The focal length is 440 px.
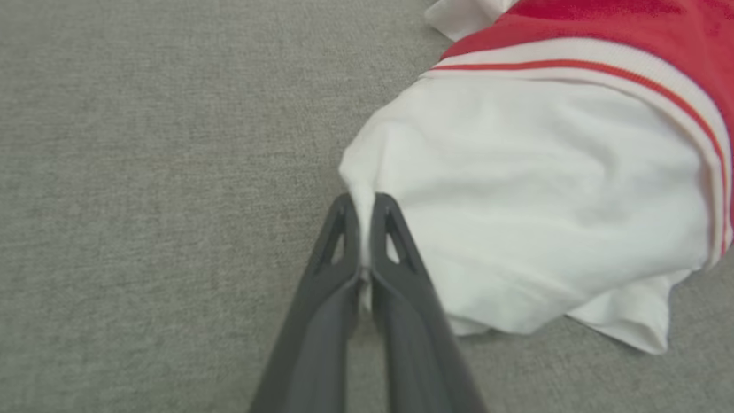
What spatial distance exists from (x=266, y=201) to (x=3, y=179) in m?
0.082

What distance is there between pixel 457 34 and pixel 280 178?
122 mm

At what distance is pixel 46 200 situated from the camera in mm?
133

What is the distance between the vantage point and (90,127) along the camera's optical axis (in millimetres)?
151

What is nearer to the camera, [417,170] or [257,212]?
[417,170]

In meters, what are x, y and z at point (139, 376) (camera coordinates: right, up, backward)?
(-0.056, -0.042, -0.110)

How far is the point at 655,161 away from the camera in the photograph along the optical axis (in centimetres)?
12.1

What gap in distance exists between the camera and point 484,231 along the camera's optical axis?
4.52 inches

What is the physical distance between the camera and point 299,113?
0.165 m

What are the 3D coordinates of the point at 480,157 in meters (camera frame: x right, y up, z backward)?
(0.032, 0.014, -0.120)

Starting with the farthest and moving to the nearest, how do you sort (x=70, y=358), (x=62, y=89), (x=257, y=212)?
(x=62, y=89), (x=257, y=212), (x=70, y=358)

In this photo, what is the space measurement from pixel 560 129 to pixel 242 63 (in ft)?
0.418

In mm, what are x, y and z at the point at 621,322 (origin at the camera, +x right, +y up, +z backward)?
(77, -35, -130)

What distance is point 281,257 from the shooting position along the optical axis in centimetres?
13.2

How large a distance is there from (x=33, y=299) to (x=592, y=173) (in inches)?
6.17

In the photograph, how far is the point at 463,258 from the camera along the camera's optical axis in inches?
4.33

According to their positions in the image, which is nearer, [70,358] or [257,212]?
[70,358]

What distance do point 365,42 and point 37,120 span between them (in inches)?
5.22

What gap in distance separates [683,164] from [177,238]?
15.1 cm

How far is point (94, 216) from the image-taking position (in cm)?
13.2

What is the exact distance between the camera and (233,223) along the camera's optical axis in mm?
136

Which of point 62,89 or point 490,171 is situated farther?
point 62,89

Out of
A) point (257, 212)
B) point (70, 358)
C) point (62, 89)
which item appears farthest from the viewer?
point (62, 89)
